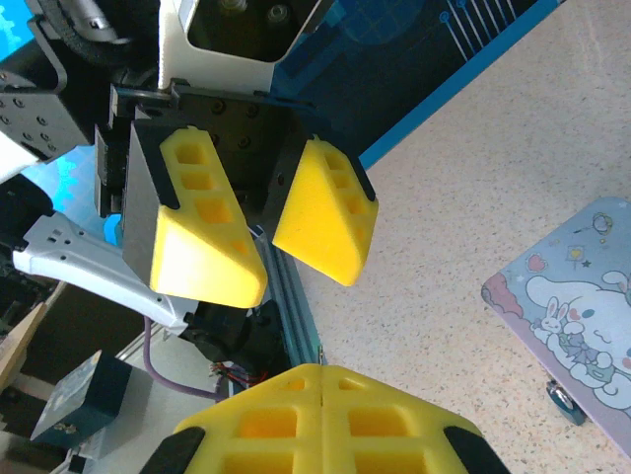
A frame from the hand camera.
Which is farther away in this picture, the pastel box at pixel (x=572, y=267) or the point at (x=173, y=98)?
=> That would be the pastel box at pixel (x=572, y=267).
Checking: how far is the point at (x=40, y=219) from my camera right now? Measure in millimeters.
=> 410 mm or so.
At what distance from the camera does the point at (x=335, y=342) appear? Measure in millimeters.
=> The point at (x=335, y=342) sits about 502 mm away.
